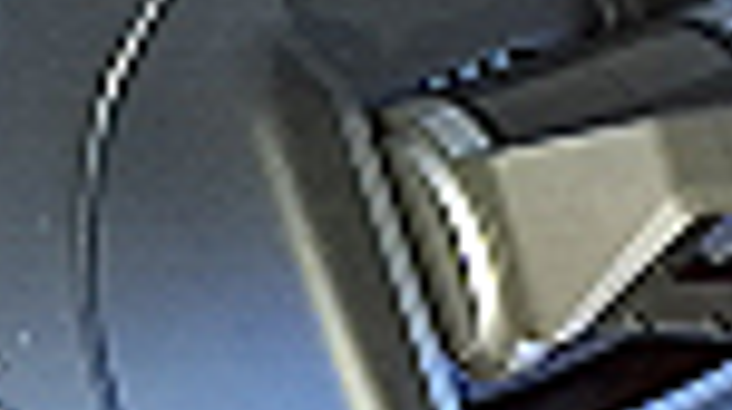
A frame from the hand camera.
Operator: ok so pixel <200, 161> and pixel <395, 34>, which one is further away from the camera in this shot
Robot: pixel <395, 34>
Operator: I want to know how far pixel <239, 327> is from the camera. Report lengths in cm.
Robot: 39.4 centimetres
Operator: How far does pixel <414, 122> sit from pixel <600, 14>, in cm?
Robot: 19.5 centimetres
Operator: For this image, is the camera closer to pixel <600, 14> or not, when compared with pixel <336, 161>?
Robot: no
Operator: depth of pixel <414, 122>
Report lengths in cm.
Robot: 37.0 centimetres
Operator: For this image, determine the depth of pixel <219, 395>. Report lengths in cm.
Robot: 38.8 centimetres
